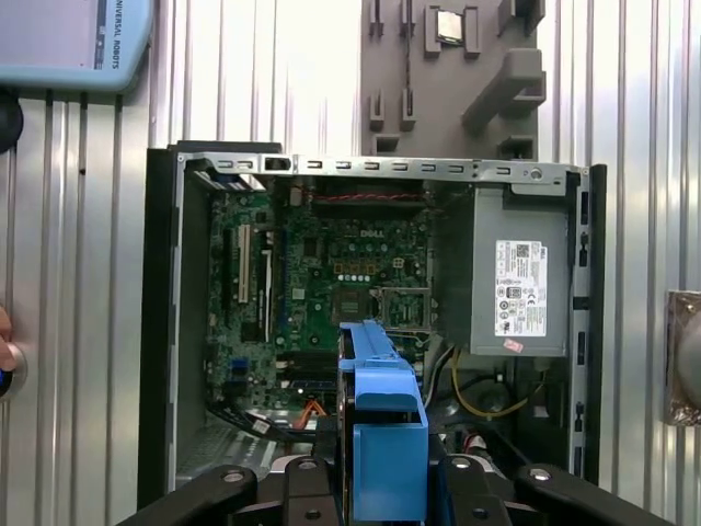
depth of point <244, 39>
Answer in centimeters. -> 51.1 centimeters.
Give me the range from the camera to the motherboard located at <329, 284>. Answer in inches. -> 19.3 inches.
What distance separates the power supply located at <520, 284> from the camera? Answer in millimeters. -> 353 millimeters.
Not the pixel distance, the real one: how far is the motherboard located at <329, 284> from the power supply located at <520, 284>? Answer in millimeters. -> 212 millimeters.
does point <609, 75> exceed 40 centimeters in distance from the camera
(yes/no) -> Yes.
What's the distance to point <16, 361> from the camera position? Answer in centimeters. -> 48.5 centimeters.
